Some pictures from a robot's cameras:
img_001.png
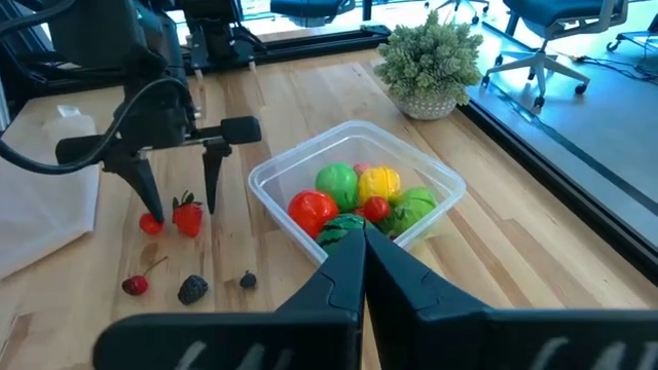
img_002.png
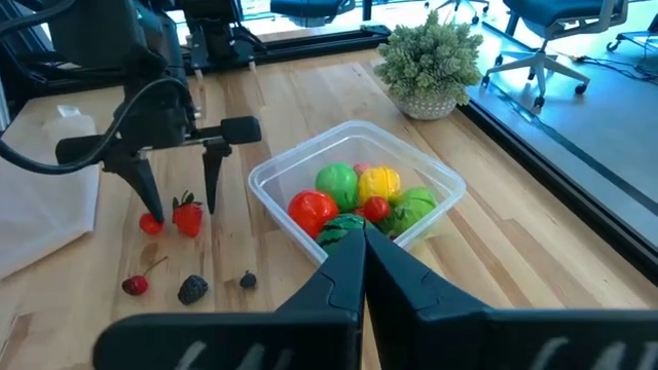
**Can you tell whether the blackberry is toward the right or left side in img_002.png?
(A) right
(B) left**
B

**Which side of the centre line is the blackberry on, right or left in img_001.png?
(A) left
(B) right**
A

